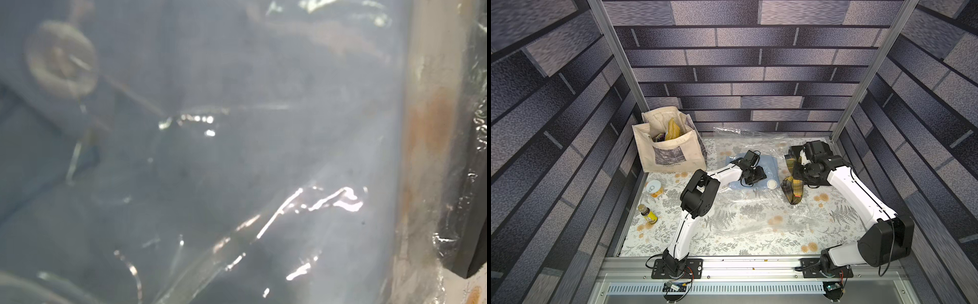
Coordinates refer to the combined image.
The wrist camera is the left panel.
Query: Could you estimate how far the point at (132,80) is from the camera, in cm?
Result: 7 cm.
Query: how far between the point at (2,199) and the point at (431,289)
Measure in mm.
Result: That's roughly 273 mm.
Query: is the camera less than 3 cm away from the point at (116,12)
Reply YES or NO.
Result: NO
